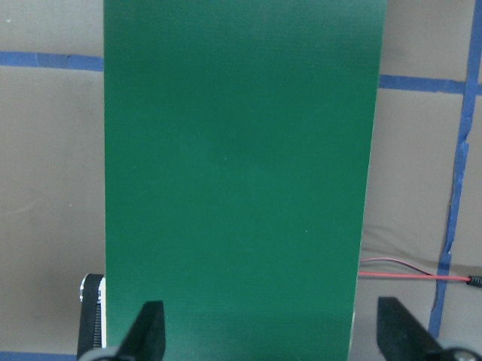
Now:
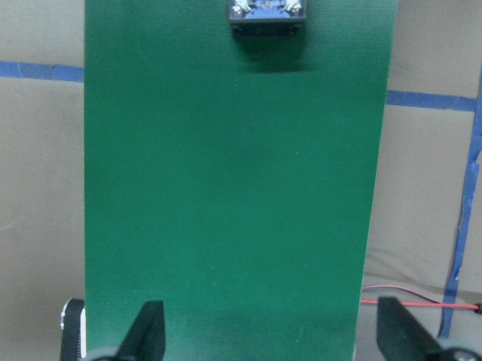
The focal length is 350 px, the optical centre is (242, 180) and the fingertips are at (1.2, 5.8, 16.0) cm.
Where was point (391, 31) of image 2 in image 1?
[381, 24]
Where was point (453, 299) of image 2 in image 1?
[447, 272]
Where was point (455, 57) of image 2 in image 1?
[444, 43]
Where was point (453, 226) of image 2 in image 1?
[444, 203]
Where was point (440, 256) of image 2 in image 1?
[433, 231]
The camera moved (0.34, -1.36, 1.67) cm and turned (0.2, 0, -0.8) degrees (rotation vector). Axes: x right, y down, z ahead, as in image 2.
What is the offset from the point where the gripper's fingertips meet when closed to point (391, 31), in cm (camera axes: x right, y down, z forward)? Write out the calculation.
Same point in image 1: (381, 24)
Lens distortion: small
Corrected for the turn = (381, 24) rotated by (-0.2, 0, 0.8) degrees = (383, 27)
Shift in x = 383 − 391 = -8 px, too small to triangulate
Depth ≈ 16.8 cm
Right of the camera = (x − centre x) × depth ÷ focal length = (391 − 242) × 16.8 ÷ 350 = 7.2 cm
Down from the camera = (y − centre y) × depth ÷ focal length = (31 − 180) × 16.8 ÷ 350 = -7.2 cm
Offset = (right, down, depth) − fingertips = (7.2, -7.2, 16.8) − (1.2, 5.8, 16.0) = (6.0, -13.0, 0.8) cm
Would closing now pinch that exact spot? no
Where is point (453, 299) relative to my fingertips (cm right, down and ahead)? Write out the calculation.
Same point in image 1: (447, 272)
Lens distortion: small
Corrected for the turn = (447, 272) rotated by (-0.2, 0, 0.8) degrees = (446, 276)
Shift in y = 276 − 299 = -23 px
Pixels from centre = 276 − 180 = 96 px
Depth = (focal length × move down − pixels from centre × move ahead) ÷ shift = (350 × (-1.36) − 96 × 1.67) ÷ (-23) = (-476 − 160.32) ÷ (-23) = -636.32 ÷ (-23) = 27.7 cm
Right of the camera = (x − centre x) × depth ÷ focal length = (453 − 242) × 27.7 ÷ 350 = 16.7 cm
Down from the camera = (y − centre y) × depth ÷ focal length = (299 − 180) × 27.7 ÷ 350 = 9.4 cm
Offset = (right, down, depth) − fingertips = (16.7, 9.4, 27.7) − (1.2, 5.8, 16.0) = (15.5, 3.6, 11.7) cm
Would closing now pinch that exact spot? no
